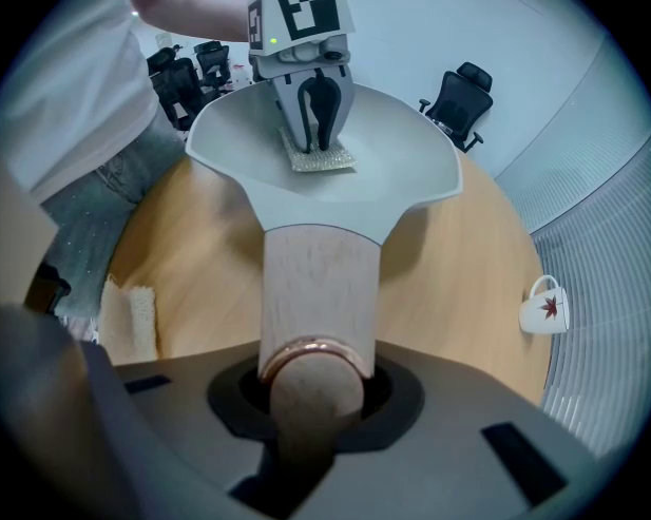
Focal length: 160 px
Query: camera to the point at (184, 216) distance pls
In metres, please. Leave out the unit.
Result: 0.170
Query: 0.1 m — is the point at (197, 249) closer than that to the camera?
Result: no
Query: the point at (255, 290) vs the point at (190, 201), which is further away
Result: point at (190, 201)
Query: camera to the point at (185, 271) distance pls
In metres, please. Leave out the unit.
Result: 0.150
